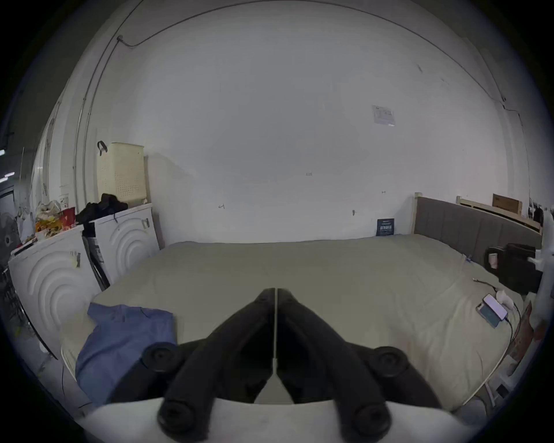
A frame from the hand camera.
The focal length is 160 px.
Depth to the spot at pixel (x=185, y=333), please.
Approximately 37.1 cm.

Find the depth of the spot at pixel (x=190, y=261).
About 85.3 cm.

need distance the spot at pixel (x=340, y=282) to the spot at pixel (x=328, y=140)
approx 92.7 cm

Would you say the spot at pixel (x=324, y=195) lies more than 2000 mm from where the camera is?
no

